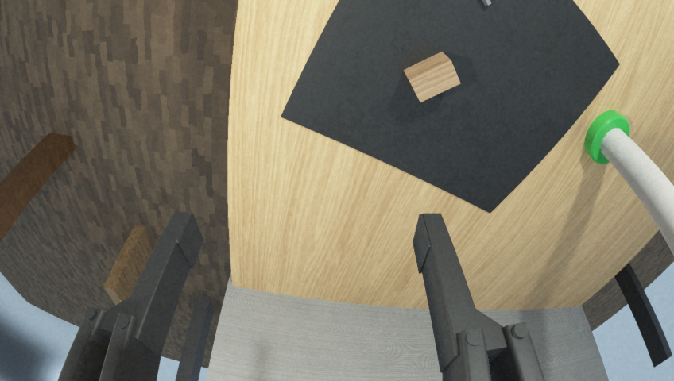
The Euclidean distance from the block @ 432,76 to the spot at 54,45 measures 1.606 meters.
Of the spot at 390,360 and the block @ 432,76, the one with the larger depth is the spot at 390,360.
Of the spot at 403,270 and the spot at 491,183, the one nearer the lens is the spot at 491,183.
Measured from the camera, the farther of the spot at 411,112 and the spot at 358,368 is the spot at 358,368.
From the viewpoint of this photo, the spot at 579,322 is 0.713 meters away.
